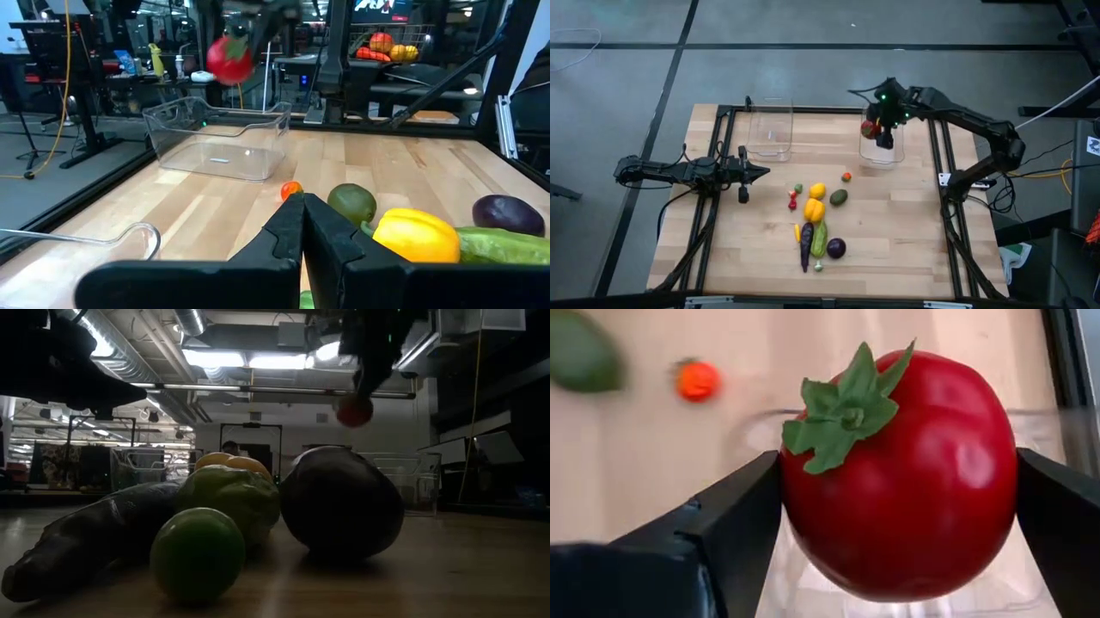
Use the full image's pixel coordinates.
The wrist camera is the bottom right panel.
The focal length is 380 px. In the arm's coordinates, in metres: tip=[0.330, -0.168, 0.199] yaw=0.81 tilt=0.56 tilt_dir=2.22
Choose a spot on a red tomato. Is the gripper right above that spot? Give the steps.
Red tomato: pixel (900, 473)
Spot straight below the gripper: (892, 475)
Error right in the image: about -0.004 m
Error up in the image: about 0.000 m
Image right, in the arm's axes = (cos(yaw), sin(yaw)) = (cos(0.81), sin(0.81)) = (0.689, 0.724)
Image up, in the arm's axes = (-sin(yaw), cos(yaw)) = (-0.724, 0.689)
Move = error right * image right + error up * image up = -0.004 * (0.689, 0.724) + 0.000 * (-0.724, 0.689) = (-0.003, -0.003) m
New position = tip + move = (0.330, -0.168) + (-0.003, -0.003) = (0.327, -0.171) m
Length of the move = sqrt((-0.003)^2 + (-0.003)^2) = 0.004 m
Lined up (within 0.02 m)? 0.004 < 0.02, so yes
